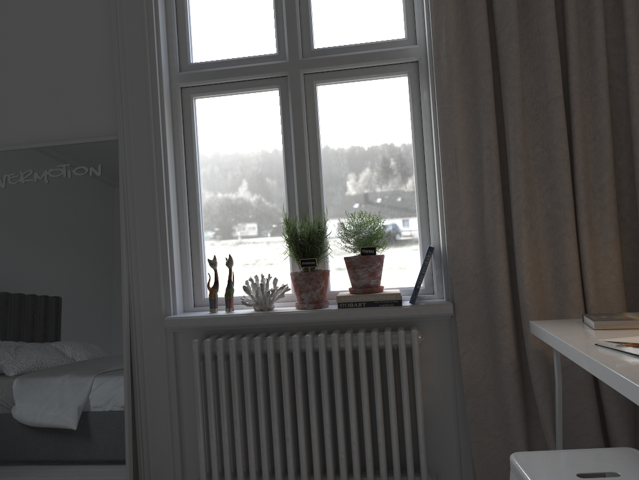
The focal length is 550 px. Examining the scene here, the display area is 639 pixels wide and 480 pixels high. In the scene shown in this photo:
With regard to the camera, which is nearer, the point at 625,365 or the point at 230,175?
the point at 625,365

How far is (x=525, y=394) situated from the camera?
191 cm

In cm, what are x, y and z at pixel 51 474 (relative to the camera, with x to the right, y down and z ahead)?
(-104, 91, 215)

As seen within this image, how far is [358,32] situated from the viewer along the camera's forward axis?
7.31 ft

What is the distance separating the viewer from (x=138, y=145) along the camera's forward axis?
220cm

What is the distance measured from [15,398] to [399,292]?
1565mm

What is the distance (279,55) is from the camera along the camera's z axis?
225 cm

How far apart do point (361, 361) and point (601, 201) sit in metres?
0.98

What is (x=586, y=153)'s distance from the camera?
1878 mm

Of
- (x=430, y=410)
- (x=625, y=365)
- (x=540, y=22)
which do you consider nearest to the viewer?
(x=625, y=365)

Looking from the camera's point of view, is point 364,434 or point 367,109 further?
point 367,109

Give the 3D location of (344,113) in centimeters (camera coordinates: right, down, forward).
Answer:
(10, -50, 223)

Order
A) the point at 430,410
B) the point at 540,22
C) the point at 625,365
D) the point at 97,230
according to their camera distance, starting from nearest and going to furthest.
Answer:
the point at 625,365, the point at 540,22, the point at 430,410, the point at 97,230

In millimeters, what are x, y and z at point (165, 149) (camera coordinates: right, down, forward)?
(-615, -353, 2211)

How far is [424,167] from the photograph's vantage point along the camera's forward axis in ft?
7.09

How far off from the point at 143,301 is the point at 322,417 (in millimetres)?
834

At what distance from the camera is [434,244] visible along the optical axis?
2.13 meters

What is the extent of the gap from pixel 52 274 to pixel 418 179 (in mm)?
1505

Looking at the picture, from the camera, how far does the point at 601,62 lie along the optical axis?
187 centimetres

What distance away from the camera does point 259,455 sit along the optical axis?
2095mm

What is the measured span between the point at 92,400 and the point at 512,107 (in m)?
1.89

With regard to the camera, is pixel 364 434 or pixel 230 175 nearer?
pixel 364 434

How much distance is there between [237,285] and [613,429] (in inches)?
56.9
